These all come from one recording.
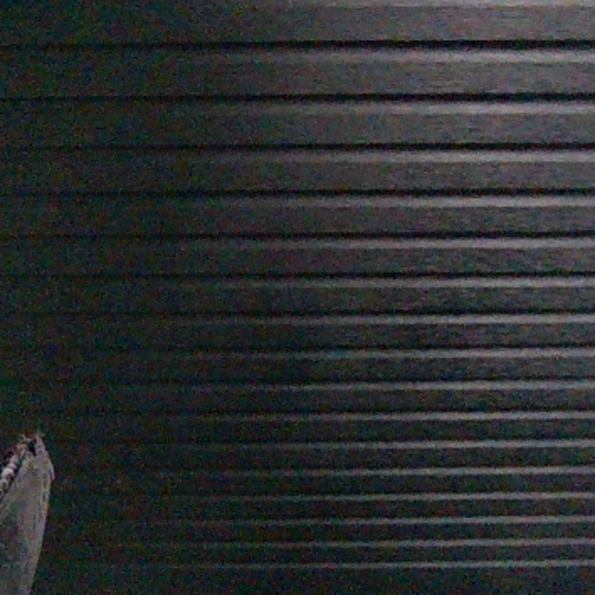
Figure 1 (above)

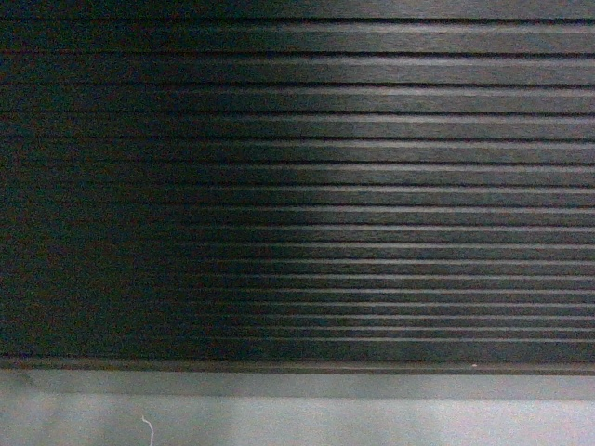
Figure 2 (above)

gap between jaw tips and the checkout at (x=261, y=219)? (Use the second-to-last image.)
~9in
